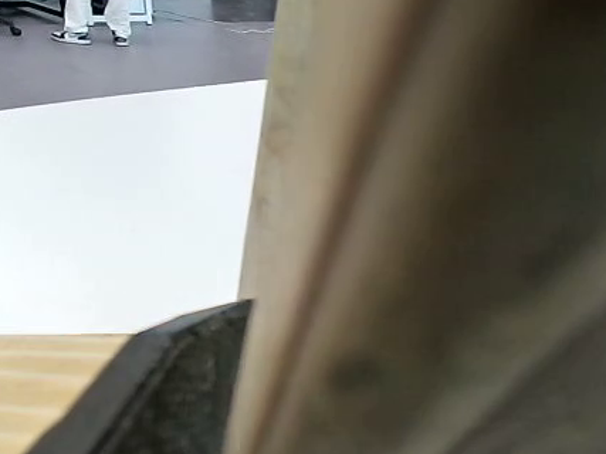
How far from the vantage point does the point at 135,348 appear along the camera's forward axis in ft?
0.219

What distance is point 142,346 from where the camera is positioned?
67mm

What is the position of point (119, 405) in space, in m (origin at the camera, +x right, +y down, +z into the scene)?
(-0.023, 0.023, 0.057)

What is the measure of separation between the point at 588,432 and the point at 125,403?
0.202ft

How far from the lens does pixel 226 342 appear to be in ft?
0.248

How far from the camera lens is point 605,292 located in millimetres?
64

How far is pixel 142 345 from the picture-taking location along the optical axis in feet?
0.219

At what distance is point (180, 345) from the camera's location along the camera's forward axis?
6.6 centimetres

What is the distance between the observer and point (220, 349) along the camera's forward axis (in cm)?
7.4

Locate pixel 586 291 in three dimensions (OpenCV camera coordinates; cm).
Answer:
(4.8, 1.1, 6.6)

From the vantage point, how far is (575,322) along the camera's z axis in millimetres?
62

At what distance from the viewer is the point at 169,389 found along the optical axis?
6.2 centimetres

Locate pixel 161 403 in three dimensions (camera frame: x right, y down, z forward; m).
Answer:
(-0.019, 0.025, 0.061)
